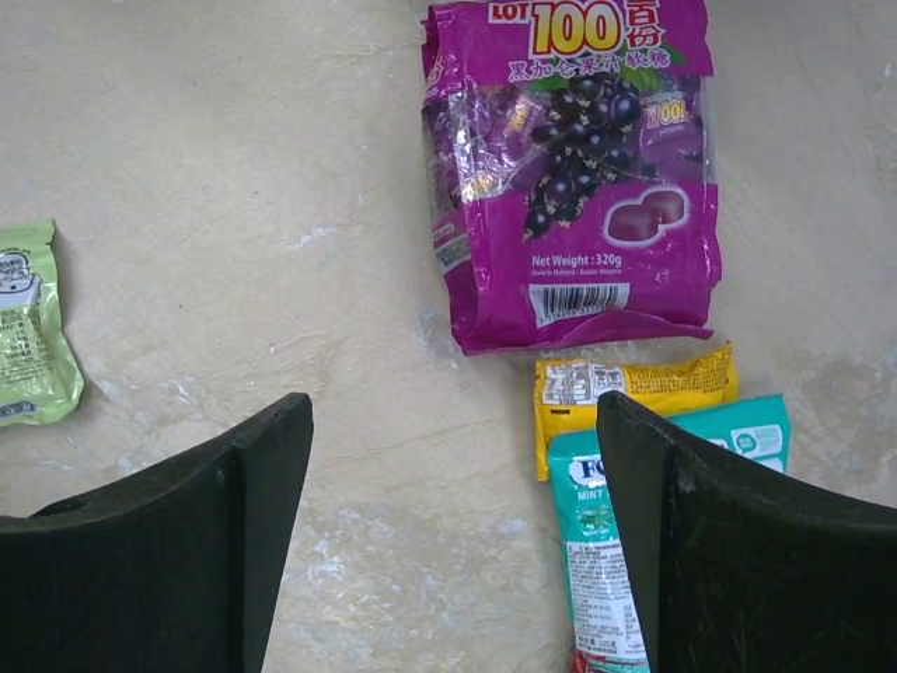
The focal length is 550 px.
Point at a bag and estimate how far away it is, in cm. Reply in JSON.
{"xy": [568, 129], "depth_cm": 23.8}
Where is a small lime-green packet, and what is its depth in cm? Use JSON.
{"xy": [42, 382], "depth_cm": 25.9}
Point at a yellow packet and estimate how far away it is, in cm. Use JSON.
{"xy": [568, 389], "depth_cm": 27.9}
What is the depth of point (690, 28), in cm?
25.1
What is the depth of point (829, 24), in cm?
32.6
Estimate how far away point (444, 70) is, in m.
0.237
